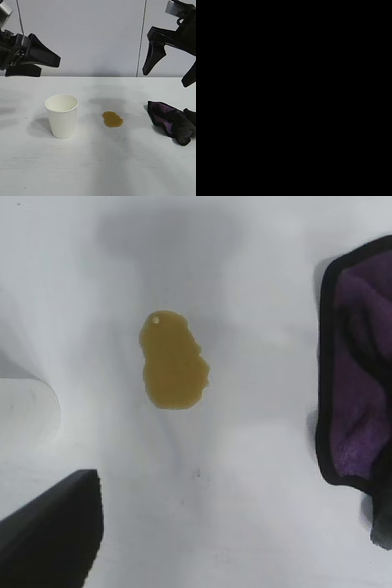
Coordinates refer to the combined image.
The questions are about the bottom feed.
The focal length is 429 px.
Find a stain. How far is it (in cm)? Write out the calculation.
Location: (175, 360)
Opposite edges: (144, 362), (202, 357)
Size in the image = sqrt((202 - 144)**2 + (362 - 357)**2) = 58 px
True size ~ 4.4 cm
Distance from the camera = focal length * true size / size in the image = 429 * 4.4 / 58 = 32.5 cm
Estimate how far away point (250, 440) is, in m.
0.29
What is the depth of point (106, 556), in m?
0.32
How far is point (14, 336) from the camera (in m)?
0.34
